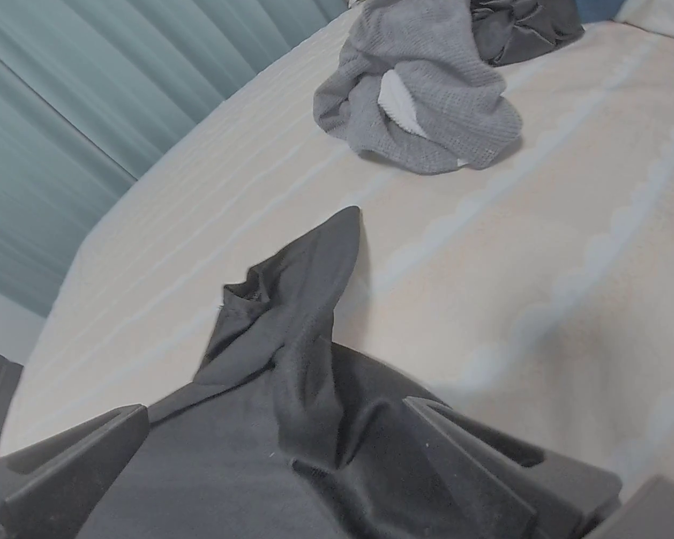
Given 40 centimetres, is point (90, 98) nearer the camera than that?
Nope.
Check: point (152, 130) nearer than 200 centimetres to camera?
Yep.
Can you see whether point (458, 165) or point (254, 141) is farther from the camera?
Point (254, 141).
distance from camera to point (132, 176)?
Approx. 111.1 centimetres.
